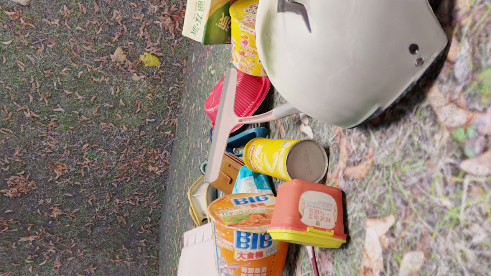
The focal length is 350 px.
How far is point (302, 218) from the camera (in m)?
0.43
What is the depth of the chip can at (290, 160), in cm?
60.8
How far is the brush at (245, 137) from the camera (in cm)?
80.8
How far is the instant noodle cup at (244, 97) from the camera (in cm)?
82.4
